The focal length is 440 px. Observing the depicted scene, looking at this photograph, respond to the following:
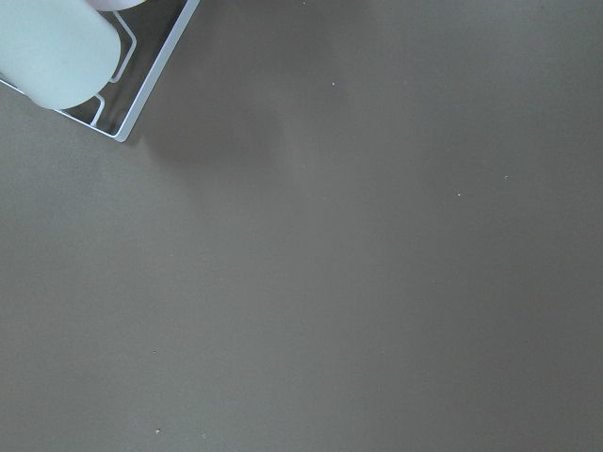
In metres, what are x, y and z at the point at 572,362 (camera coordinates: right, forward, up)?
(0.205, 0.331, -0.101)

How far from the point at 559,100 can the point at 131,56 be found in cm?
36.1

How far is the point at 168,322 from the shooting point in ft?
1.18

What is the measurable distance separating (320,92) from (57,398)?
33.7 centimetres

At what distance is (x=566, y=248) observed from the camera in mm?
339

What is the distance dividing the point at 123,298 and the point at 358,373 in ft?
0.66

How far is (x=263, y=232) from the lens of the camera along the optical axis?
1.186 ft

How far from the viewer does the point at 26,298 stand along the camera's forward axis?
1.227 feet

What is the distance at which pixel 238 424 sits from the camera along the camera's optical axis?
1.140 ft

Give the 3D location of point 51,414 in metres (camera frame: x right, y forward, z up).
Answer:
(-0.208, 0.362, -0.155)

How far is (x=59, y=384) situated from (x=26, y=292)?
83mm

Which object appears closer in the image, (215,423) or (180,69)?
(215,423)

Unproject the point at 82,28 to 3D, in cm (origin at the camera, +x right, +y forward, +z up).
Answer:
(-13.6, 27.0, 12.4)

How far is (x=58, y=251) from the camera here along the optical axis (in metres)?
0.38

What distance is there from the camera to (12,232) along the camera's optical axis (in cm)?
38.1

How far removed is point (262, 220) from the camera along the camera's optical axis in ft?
1.19

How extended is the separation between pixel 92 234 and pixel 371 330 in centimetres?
24.7

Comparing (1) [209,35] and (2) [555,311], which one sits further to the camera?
(1) [209,35]

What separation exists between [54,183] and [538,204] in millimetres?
405

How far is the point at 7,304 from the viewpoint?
375 millimetres

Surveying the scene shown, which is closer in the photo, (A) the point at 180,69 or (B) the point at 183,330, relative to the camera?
(B) the point at 183,330
